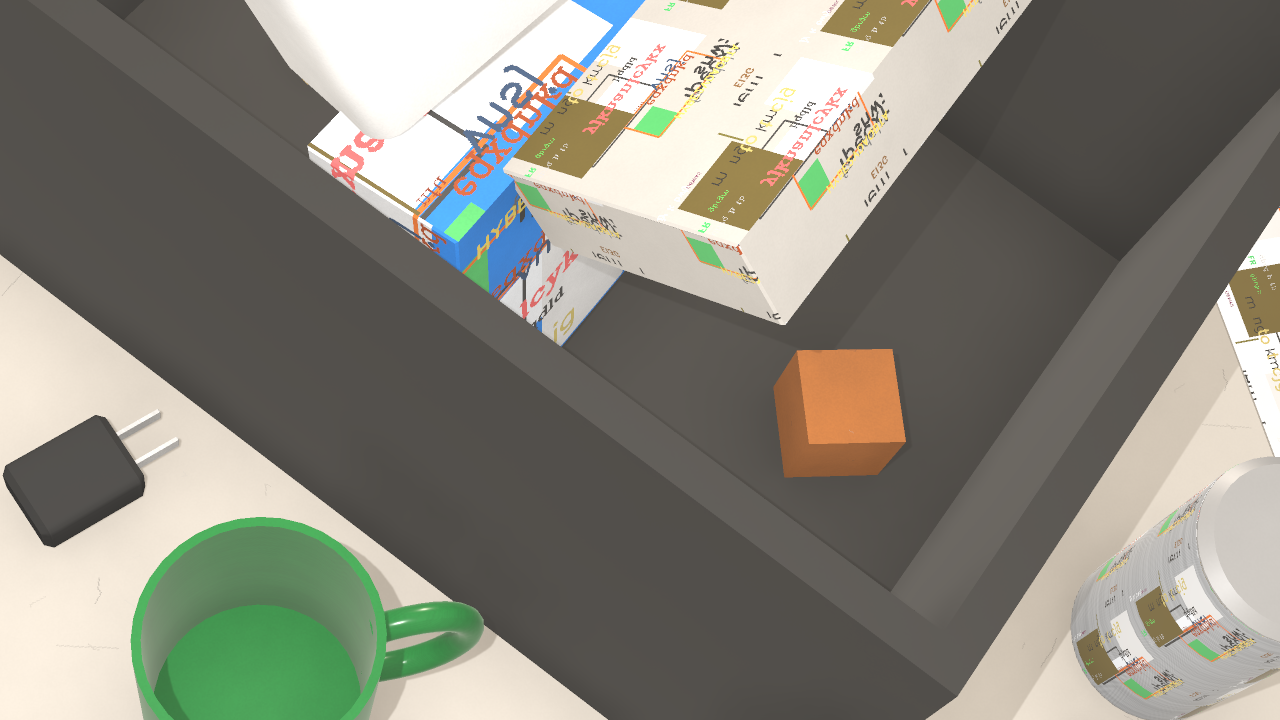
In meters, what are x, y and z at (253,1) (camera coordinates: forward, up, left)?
(0.623, 0.110, 0.118)

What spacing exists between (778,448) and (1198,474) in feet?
0.573

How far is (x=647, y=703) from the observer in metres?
0.696

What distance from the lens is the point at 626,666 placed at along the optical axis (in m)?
0.679

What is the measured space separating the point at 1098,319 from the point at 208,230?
331 mm

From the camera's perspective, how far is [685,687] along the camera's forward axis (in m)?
0.659

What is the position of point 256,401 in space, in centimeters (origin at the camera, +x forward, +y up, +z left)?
(70.8, -1.4, 13.3)

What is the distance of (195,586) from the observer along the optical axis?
2.221ft

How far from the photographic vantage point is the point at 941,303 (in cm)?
82.5

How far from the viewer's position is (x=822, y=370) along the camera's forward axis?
762 millimetres

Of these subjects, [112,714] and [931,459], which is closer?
[112,714]

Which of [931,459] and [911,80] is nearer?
[911,80]

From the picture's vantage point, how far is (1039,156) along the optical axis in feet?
2.716

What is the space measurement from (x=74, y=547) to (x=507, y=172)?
224 millimetres

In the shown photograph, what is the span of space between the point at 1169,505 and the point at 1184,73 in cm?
17.8

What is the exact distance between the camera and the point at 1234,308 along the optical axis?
1.661 meters

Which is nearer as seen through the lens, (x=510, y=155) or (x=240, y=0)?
(x=510, y=155)

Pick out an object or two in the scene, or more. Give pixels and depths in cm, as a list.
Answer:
- cube (838, 412): 75.7 cm
- charger (79, 477): 71.8 cm
